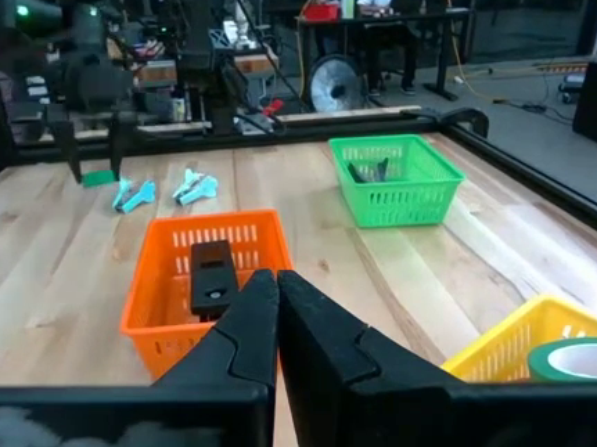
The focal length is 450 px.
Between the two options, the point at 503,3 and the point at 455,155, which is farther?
the point at 503,3

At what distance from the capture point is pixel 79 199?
1.812 ft

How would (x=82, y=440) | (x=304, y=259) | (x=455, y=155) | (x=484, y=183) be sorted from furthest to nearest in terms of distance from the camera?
(x=455, y=155) > (x=484, y=183) > (x=304, y=259) > (x=82, y=440)

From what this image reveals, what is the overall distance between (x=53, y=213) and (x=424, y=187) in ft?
1.40

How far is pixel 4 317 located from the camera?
1.146 feet

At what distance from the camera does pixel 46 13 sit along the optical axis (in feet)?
1.41

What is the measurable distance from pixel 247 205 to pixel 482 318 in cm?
28.2

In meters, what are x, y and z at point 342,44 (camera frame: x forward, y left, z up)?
(3.167, -0.299, 1.237)

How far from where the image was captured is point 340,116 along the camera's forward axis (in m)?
0.81

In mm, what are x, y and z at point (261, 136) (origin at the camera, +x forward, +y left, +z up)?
(729, 62, 141)

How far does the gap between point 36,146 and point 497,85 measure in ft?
12.80

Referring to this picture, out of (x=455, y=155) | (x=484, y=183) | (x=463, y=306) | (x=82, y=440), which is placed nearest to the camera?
(x=82, y=440)

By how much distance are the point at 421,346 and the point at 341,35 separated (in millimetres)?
3131

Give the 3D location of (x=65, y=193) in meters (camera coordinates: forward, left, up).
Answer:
(0.570, 0.312, 0.041)

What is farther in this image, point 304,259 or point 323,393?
point 304,259

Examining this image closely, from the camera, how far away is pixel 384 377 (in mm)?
62

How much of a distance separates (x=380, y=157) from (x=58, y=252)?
0.40m

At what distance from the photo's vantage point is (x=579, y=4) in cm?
373.2

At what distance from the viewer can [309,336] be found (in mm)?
78

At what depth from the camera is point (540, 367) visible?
8.97 inches

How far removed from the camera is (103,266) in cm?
41.7

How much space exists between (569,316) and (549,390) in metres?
0.27

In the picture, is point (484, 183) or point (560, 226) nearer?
point (560, 226)
